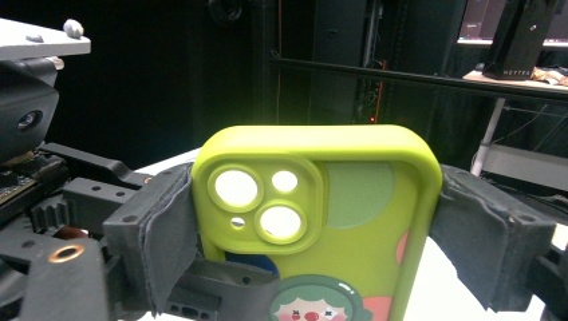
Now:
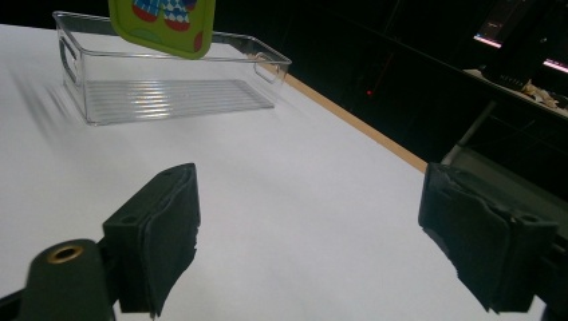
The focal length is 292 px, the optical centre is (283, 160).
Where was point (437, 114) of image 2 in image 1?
[449, 121]
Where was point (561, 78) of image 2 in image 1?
[565, 53]
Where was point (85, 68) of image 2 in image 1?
hidden
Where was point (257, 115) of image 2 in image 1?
hidden
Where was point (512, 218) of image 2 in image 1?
on the gripper
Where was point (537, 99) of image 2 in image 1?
[551, 82]
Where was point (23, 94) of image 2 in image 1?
hidden
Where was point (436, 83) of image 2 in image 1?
[436, 93]
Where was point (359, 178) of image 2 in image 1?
[431, 258]
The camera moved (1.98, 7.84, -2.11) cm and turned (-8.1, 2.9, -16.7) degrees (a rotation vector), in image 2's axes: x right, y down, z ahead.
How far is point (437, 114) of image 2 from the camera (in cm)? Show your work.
In image 1: (449, 121)
Lens distortion: small
Corrected for the turn = (449, 121) rotated by (8.1, -2.9, 16.7) degrees = (443, 128)
Disparity in y = 128 - 114 = 14 px
Pixels from centre = 128 - 160 = -32 px
Depth = (focal length × move down - pixels from centre × move ahead) / disparity = (292 × 7.84 - (-32) × (-2.11)) / 14 = (2289.28 - 67.52) / 14 = 2221.76 / 14 = 158.7 cm
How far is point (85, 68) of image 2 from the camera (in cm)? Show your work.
In image 1: hidden, so can't triangulate
Depth by eye ≈ 24.7 cm
